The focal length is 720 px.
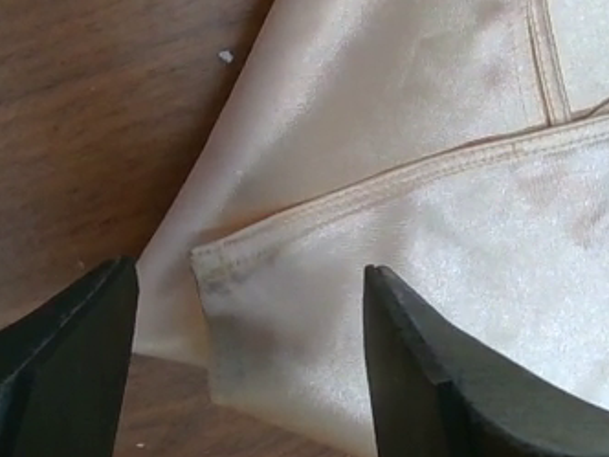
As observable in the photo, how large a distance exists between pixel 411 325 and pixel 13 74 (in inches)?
4.86

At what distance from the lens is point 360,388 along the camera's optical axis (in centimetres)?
20.7

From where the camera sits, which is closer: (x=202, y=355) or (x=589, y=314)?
(x=202, y=355)

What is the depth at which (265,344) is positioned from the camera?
0.193 m

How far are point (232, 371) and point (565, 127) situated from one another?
12.7cm

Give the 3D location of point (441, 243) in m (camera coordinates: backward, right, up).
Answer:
(-0.215, 0.040, -0.004)

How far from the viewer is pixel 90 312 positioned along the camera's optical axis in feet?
0.378

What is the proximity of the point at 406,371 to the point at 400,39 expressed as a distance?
110mm

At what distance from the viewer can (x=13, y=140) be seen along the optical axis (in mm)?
180

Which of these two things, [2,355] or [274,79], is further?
[274,79]

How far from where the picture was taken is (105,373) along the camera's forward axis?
0.126m

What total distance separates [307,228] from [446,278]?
5.1cm

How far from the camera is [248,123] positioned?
18.1 centimetres

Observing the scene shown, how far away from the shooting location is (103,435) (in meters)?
0.127

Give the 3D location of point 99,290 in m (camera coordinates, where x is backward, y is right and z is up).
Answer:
(-0.122, -0.035, -0.010)

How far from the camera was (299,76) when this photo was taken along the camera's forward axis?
0.175m

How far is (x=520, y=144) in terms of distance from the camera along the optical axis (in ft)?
0.723

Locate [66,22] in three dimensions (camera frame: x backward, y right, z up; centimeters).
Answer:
(-17.6, -6.0, 5.2)

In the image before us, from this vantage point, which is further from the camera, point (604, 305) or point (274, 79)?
point (604, 305)

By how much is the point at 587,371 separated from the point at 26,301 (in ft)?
0.590

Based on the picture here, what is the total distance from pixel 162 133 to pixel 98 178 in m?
0.021

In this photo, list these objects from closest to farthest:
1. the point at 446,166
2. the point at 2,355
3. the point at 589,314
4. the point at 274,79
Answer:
the point at 2,355, the point at 274,79, the point at 446,166, the point at 589,314

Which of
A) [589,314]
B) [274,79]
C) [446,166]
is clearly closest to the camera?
[274,79]
